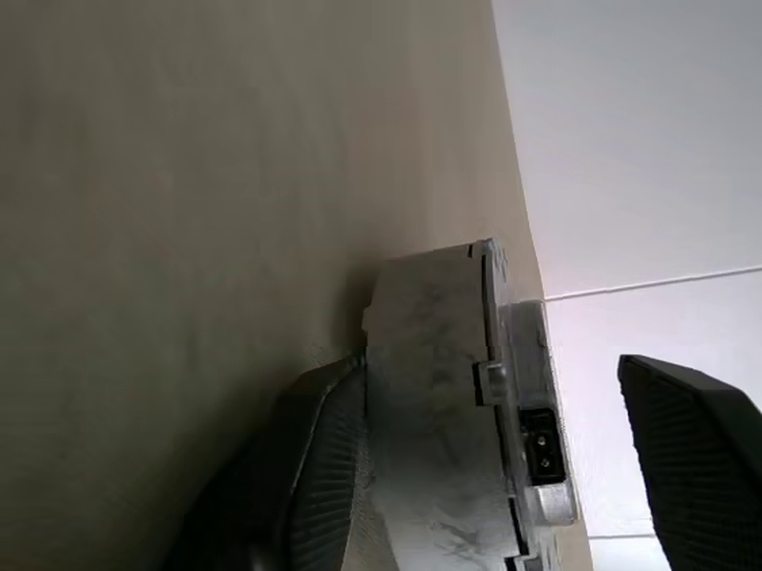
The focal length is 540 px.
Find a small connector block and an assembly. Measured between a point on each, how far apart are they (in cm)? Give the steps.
Small connector block: pixel (540, 453), depth ≈ 10.6 cm
Assembly: pixel (455, 460), depth ≈ 10.0 cm
Offset across the image ≈ 1.7 cm
Depth offset = 10.6 − 10.0 = 0.6 cm
Straight-line distance = √(offset across the image² + depth offset²) = √(1.7² + 0.6²) = 1.8 cm
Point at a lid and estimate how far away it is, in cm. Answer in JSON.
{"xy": [418, 445], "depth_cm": 10.2}
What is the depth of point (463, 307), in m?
0.108
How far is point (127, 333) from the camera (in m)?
0.066
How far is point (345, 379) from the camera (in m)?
0.087
